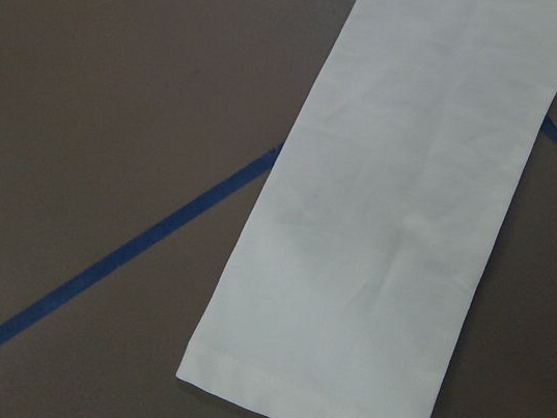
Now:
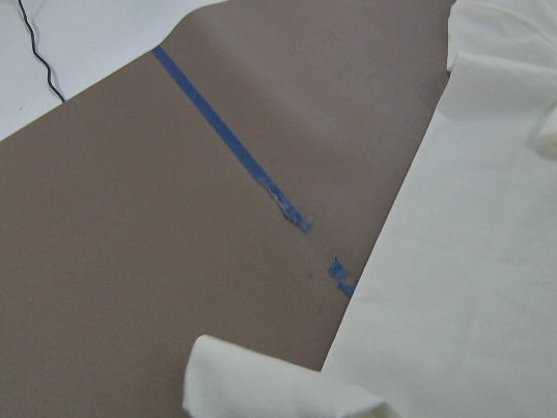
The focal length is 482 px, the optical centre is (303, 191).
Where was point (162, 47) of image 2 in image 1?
out of view
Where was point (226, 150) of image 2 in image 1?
out of view
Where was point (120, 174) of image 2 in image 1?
out of view
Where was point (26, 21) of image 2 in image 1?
out of view
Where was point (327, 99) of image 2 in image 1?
out of view
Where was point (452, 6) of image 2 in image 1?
out of view
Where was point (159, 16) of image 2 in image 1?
out of view
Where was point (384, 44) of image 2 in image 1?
out of view
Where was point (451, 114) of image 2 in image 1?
out of view
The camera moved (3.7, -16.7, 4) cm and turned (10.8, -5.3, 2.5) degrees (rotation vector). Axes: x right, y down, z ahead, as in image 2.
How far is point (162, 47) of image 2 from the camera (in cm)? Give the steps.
Match in image 1: out of view, so can't triangulate
Depth ≈ 46.9 cm
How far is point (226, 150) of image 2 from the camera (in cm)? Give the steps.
Match in image 1: out of view, so can't triangulate
Depth ≈ 38.9 cm
